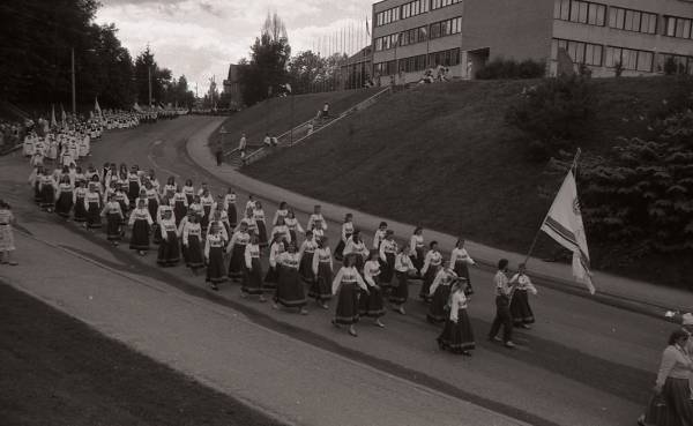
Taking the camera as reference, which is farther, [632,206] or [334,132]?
[334,132]

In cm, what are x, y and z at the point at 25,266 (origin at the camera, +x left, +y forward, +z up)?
(853, 1567, -141)

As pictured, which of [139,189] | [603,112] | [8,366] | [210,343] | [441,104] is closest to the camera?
[8,366]

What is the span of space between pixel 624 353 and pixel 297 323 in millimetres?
7450

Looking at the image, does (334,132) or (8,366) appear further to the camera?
(334,132)

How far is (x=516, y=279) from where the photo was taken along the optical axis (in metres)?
14.1

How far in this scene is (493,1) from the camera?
197 ft

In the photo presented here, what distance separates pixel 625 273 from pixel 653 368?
30.6 feet

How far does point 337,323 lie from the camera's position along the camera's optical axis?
44.1ft

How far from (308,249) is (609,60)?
52406 mm

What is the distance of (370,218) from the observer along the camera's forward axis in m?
29.4

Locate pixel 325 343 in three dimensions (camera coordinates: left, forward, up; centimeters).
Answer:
(46, 1254, -278)

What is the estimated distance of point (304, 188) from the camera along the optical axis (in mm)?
35938

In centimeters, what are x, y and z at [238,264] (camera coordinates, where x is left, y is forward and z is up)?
(301, 1639, -145)

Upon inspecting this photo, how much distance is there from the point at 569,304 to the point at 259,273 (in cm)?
914

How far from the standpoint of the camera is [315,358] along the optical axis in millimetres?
11344

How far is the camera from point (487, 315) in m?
15.5

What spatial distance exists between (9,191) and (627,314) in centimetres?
2594

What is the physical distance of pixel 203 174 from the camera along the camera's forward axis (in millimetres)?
39688

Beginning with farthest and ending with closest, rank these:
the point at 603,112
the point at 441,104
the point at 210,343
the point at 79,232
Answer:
1. the point at 441,104
2. the point at 603,112
3. the point at 79,232
4. the point at 210,343

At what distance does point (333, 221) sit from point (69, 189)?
1145 cm

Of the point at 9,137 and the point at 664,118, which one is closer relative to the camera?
the point at 664,118

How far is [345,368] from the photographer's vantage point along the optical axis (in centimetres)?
1096
